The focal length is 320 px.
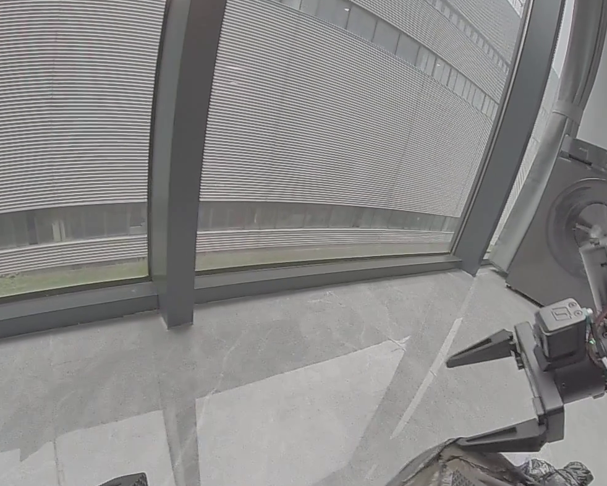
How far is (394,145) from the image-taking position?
1086 millimetres

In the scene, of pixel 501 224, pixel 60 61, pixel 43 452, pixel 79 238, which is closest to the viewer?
pixel 43 452

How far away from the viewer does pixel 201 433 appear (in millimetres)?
443

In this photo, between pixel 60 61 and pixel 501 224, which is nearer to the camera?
pixel 60 61

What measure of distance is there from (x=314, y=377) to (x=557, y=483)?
0.511 m

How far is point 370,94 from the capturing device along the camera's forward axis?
3.096 feet

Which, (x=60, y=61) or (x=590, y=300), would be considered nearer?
(x=60, y=61)

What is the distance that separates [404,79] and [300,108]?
407mm

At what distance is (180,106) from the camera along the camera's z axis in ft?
1.796

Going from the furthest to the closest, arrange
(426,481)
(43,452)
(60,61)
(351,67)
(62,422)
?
1. (351,67)
2. (60,61)
3. (62,422)
4. (43,452)
5. (426,481)

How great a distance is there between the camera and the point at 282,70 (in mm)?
766

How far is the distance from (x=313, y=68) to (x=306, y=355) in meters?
0.719

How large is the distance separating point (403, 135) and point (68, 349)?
1151 millimetres

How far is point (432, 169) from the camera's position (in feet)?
4.137

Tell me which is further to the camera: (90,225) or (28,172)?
(90,225)

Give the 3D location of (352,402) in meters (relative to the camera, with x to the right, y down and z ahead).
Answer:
(0.101, 0.313, 0.578)

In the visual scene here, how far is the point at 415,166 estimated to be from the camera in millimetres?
1191

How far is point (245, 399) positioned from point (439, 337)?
62.7cm

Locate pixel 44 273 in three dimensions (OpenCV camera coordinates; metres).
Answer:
(-0.589, 0.042, 0.607)

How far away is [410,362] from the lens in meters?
0.745

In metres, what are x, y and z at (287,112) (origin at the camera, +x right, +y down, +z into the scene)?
(-0.040, -0.337, 0.820)

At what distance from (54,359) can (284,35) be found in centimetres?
87.6

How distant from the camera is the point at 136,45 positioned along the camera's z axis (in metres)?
0.573
